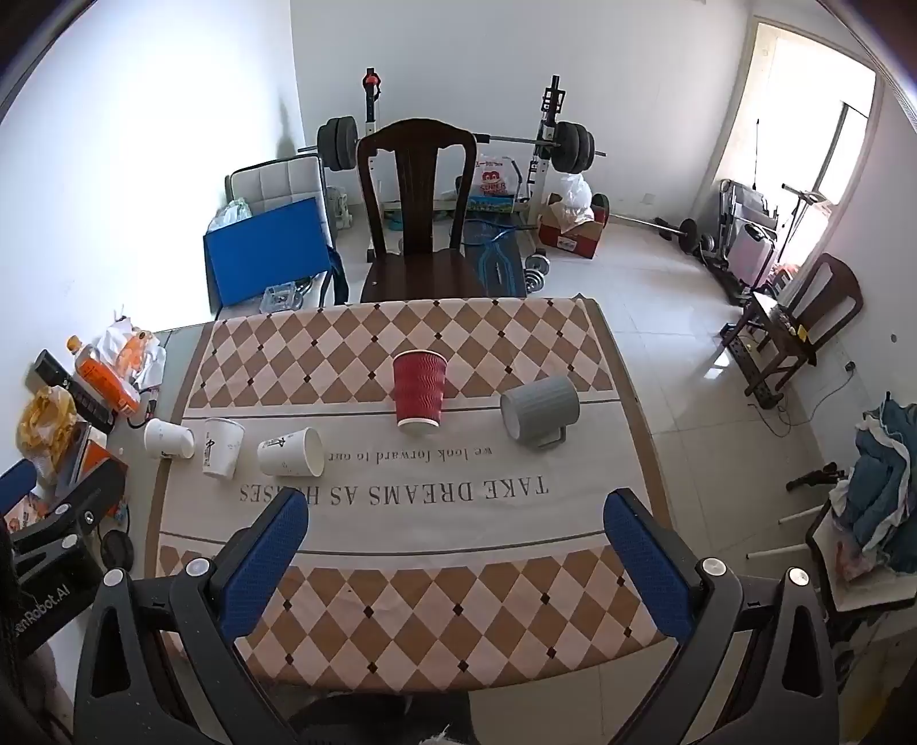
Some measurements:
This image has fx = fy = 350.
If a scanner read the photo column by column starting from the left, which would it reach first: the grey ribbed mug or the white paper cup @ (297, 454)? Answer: the white paper cup
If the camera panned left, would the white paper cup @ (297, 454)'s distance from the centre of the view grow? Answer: no
